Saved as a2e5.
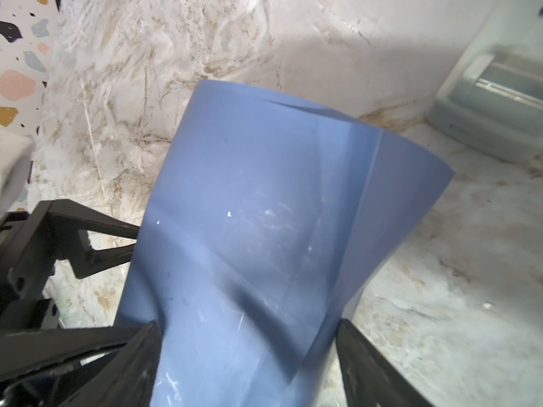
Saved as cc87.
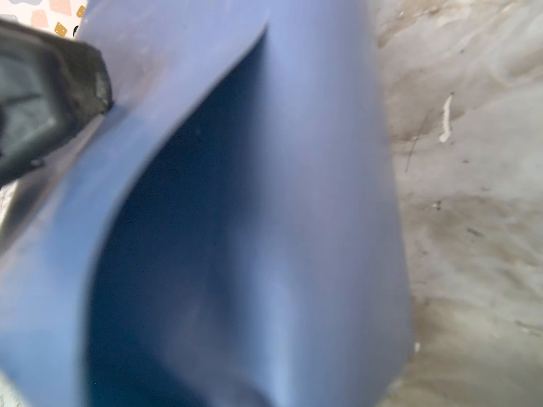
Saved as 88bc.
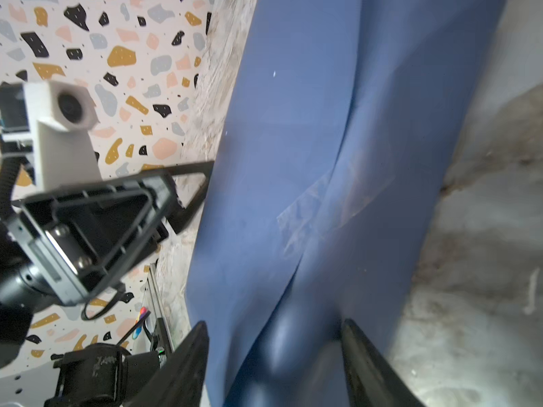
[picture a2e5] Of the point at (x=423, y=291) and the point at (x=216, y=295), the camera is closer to the point at (x=216, y=295).
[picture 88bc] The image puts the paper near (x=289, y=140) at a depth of 100 millimetres.
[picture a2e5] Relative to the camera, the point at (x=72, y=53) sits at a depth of 365 millimetres.
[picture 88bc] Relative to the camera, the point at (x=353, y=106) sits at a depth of 77 millimetres.
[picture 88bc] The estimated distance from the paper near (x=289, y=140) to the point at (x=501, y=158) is 99 millimetres.
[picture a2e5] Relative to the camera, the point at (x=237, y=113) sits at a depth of 108 millimetres.
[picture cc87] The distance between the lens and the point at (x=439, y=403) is 78 millimetres.
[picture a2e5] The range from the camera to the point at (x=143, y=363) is 75 millimetres.
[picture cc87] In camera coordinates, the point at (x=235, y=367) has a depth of 74 millimetres.
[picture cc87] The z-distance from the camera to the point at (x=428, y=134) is 102 millimetres.
